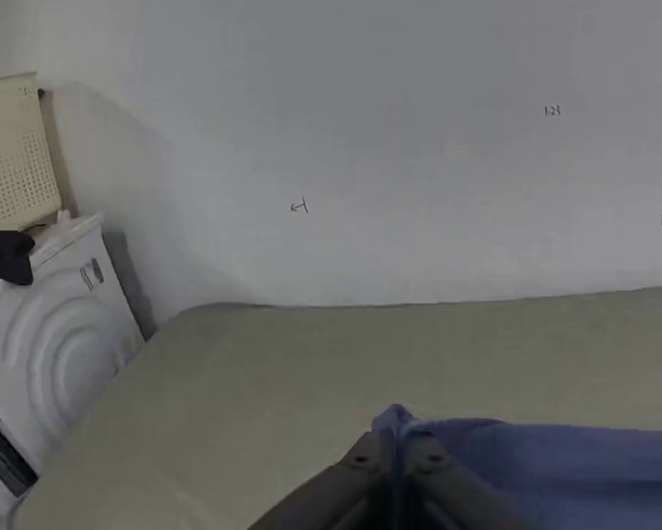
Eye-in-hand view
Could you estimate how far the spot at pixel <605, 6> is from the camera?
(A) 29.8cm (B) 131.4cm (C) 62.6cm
C
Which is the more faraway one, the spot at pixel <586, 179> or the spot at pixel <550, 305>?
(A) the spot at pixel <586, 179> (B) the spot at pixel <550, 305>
B
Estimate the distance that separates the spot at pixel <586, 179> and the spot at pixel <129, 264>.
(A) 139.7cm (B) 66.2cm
A
